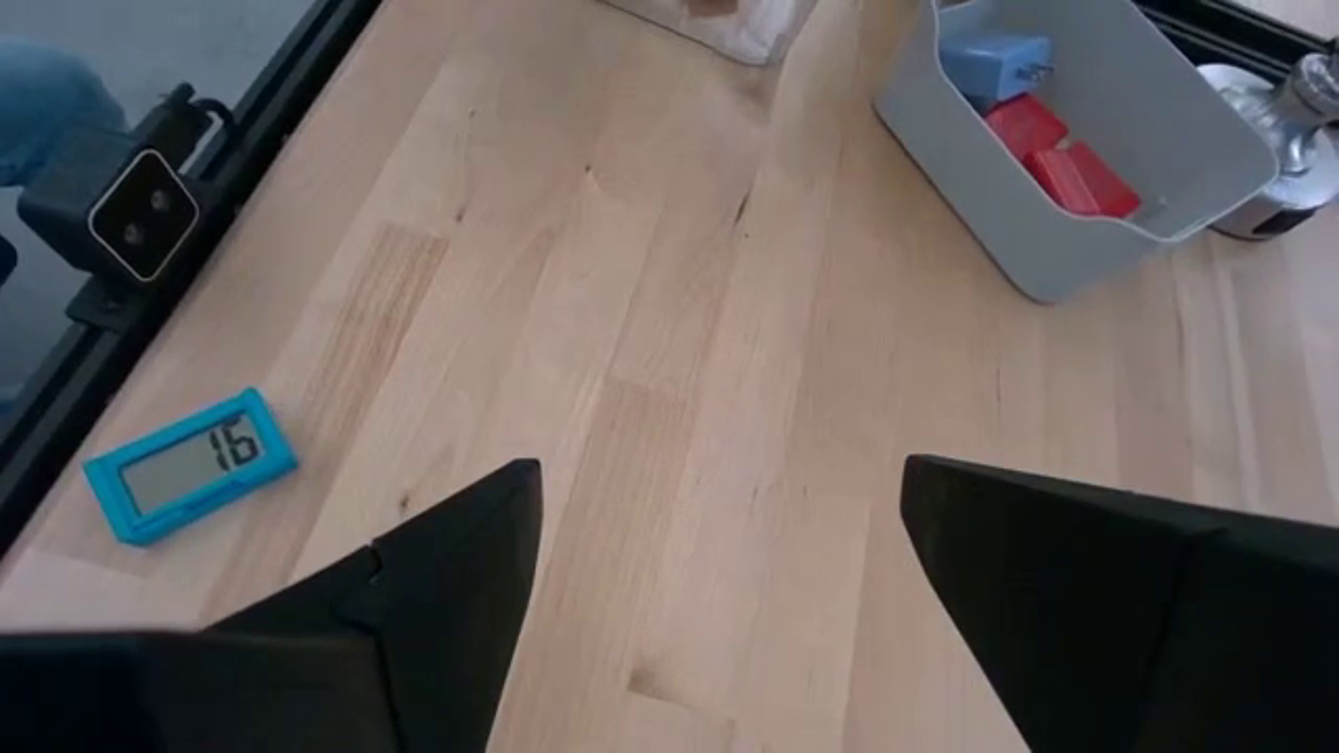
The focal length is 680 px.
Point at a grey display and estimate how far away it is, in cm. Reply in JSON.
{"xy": [212, 452], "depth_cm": 26.6}
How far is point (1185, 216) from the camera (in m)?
0.393
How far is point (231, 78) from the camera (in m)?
0.365
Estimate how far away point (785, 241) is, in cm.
38.2
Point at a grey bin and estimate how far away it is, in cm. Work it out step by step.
Location: (1132, 97)
Opposite edges: (952, 204), (1162, 38)
Apparent size = sqrt((1162 - 952)^2 + (204 - 38)^2) = 268 px
True size: about 15.5 cm
Depth = focal length * true size / apparent size = 680 * 15.5 / 268 = 39.3 cm
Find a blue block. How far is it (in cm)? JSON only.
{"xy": [996, 63], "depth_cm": 41.8}
